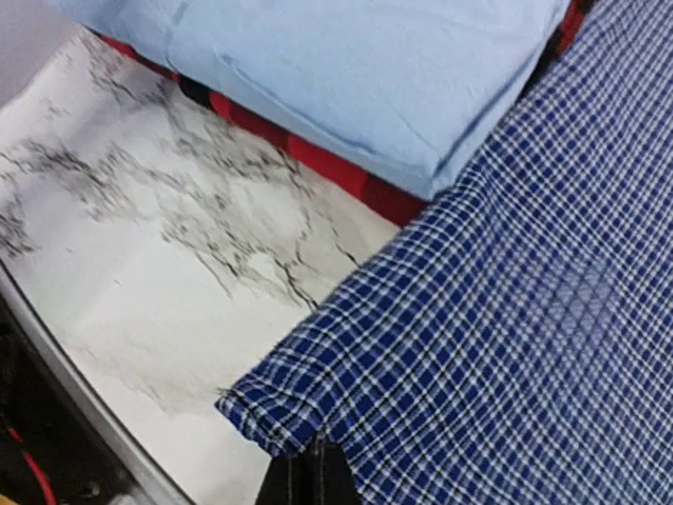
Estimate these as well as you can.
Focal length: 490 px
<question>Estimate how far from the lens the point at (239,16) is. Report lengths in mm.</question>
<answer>Close to 169 mm.</answer>
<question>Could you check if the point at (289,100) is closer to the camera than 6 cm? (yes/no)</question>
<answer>no</answer>
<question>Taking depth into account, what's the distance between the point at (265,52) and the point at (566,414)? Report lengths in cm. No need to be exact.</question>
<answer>Just about 17 cm.</answer>
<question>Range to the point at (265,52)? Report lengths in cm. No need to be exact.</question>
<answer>Its depth is about 16 cm.</answer>
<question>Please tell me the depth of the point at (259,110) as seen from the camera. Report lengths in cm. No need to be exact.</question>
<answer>The depth is 17 cm.</answer>
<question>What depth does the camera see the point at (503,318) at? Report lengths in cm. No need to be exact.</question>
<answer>I'd estimate 18 cm.</answer>
